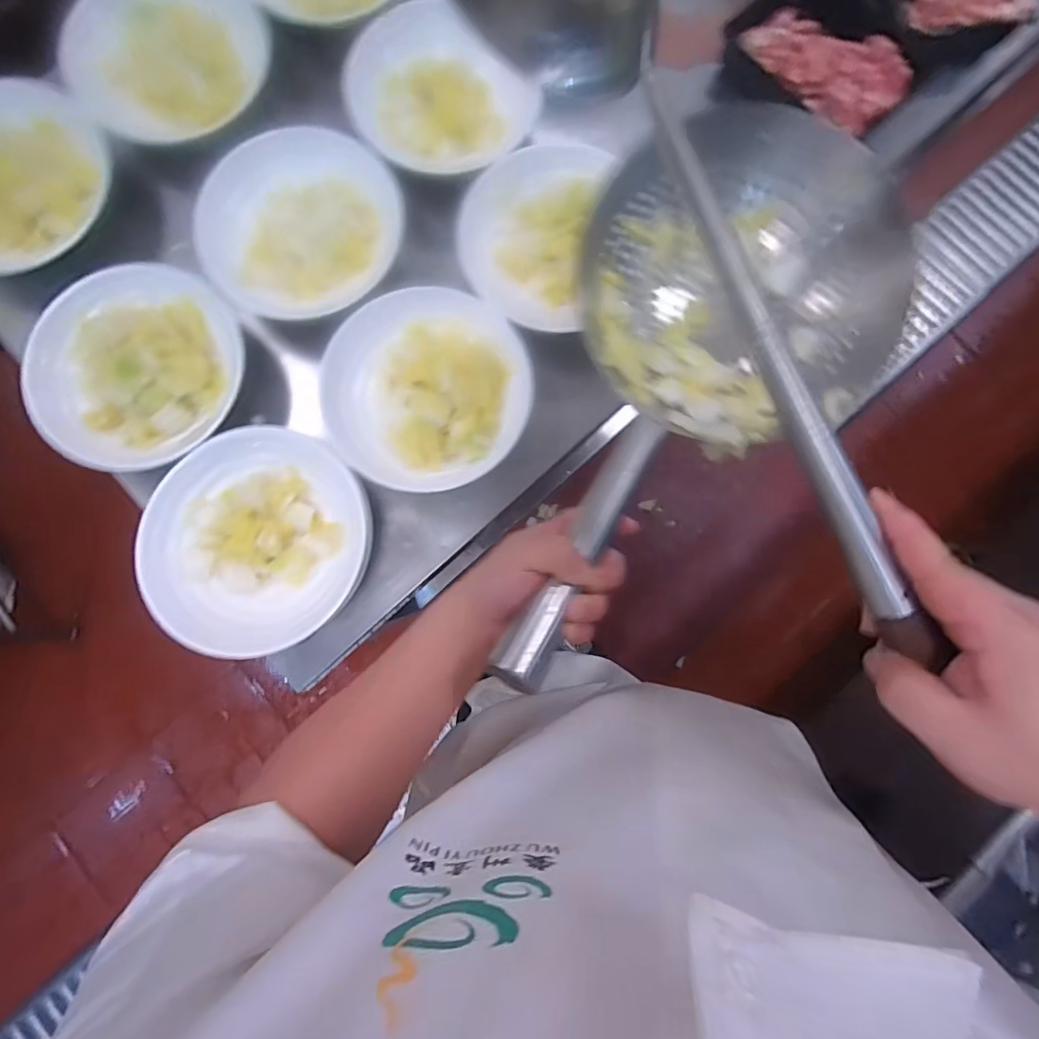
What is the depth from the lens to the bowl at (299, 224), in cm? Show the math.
Edge pixels: (192, 224), (405, 224)
Physical size across the line of sight ≈ 23.8 cm
Size in the image = 405 - 192 = 213 px
Focal length ≈ 510 px
Depth = focal length · physical size / size in the image = 510 · 23.8 / 213 = 57.0 cm
